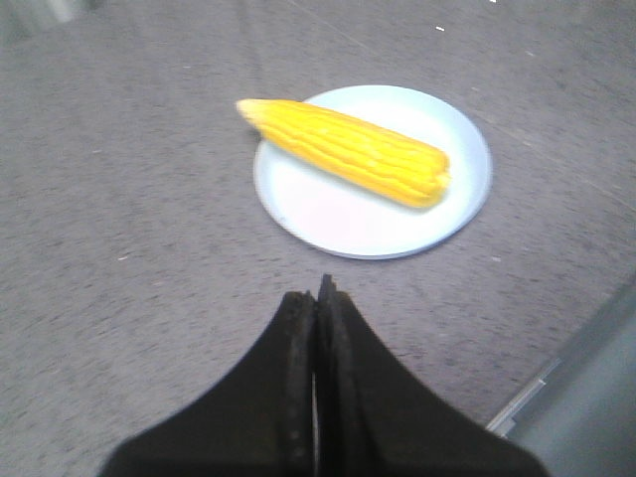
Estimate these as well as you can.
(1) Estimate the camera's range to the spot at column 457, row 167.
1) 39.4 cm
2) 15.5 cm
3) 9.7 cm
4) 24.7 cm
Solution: 1
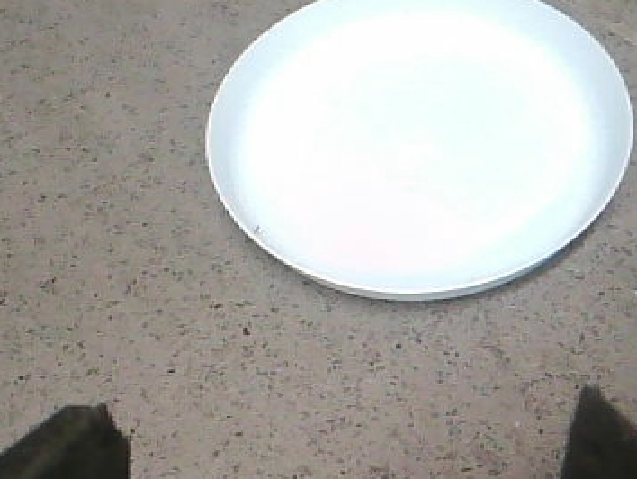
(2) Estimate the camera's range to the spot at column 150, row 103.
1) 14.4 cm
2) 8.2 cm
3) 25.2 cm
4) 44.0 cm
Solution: 4
